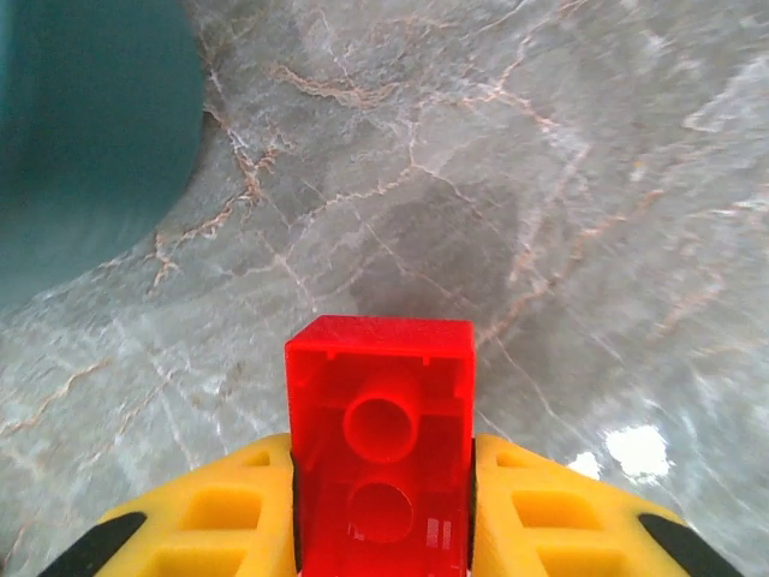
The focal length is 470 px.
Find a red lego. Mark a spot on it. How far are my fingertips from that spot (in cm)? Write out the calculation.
Where the fingertips would meet: at (391, 461), depth ≈ 9.3 cm
Red lego: at (382, 387), depth ≈ 7.2 cm
Forward = object depth - fingertip depth = 7.2 - 9.3 = -2.1 cm
Right of the fingertips ≈ -0.1 cm
Down from the fingertips ≈ -1.9 cm
Distance = √(forward² + right² + down²) = √((-2.1)² + (-0.1)² + (-1.9)²) = 2.8 cm
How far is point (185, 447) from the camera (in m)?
0.126
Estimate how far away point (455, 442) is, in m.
0.076
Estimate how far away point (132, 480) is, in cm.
12.9
